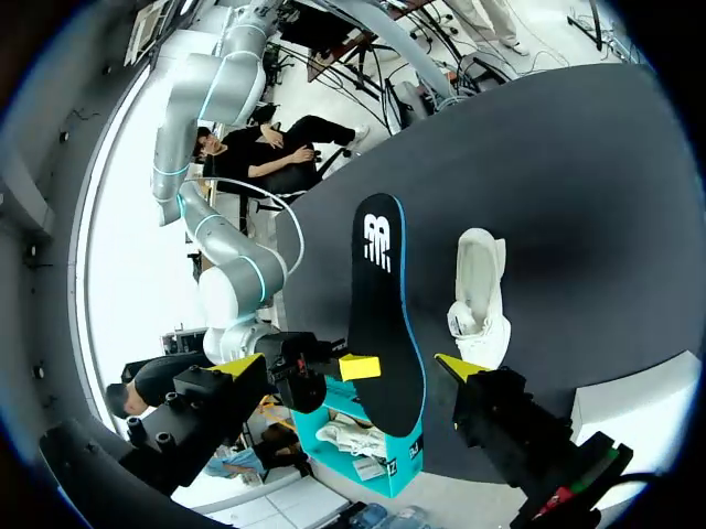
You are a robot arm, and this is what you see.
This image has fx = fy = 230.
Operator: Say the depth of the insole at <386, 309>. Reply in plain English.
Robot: The camera is 8.5 inches from the insole at <386, 309>.
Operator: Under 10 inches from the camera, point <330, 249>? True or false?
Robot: False
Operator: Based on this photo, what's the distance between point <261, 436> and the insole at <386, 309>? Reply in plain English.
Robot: Looks like 143.9 inches.
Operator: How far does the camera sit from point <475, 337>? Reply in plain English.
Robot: Maybe 11.4 inches.
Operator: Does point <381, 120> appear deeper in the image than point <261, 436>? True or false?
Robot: False
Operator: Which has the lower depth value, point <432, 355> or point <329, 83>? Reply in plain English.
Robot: Closer: point <432, 355>
